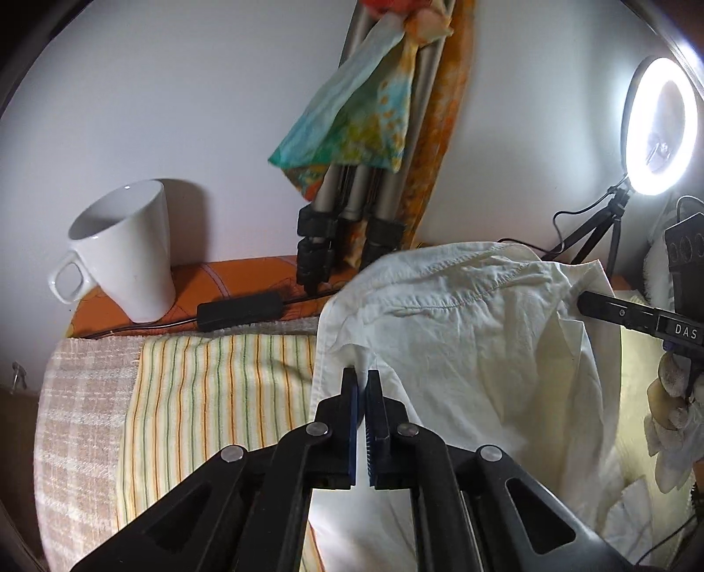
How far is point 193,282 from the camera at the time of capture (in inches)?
8.64

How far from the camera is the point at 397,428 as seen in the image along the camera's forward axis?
0.252 ft

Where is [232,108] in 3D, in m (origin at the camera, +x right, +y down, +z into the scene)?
(-0.089, -0.143, 0.143)

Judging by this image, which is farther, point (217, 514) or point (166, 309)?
point (166, 309)

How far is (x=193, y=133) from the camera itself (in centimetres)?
14.6

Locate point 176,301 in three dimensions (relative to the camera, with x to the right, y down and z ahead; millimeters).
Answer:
(-159, -3, 202)

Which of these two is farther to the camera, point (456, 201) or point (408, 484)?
point (456, 201)

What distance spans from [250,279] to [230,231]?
49 millimetres

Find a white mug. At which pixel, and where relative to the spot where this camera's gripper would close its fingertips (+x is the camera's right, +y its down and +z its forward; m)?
[127,255], offset (-0.147, -0.066, -0.003)

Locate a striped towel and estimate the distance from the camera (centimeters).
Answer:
(211, 387), 14.9 centimeters

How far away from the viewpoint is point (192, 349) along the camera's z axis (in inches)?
6.36

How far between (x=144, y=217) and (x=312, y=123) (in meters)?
0.118

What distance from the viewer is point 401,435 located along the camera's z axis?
0.074 meters

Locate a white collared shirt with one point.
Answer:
(462,352)

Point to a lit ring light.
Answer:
(660, 132)

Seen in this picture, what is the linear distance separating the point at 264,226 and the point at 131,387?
0.178m

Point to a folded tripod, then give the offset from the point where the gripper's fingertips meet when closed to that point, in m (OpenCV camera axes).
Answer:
[352,211], offset (-0.002, -0.101, 0.055)

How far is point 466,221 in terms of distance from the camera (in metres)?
0.282

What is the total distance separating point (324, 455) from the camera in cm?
6.9

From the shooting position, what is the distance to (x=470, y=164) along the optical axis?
0.745ft

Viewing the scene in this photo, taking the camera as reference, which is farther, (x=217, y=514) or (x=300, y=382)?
(x=300, y=382)

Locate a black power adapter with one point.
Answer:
(240, 308)

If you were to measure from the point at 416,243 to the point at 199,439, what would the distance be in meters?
0.272
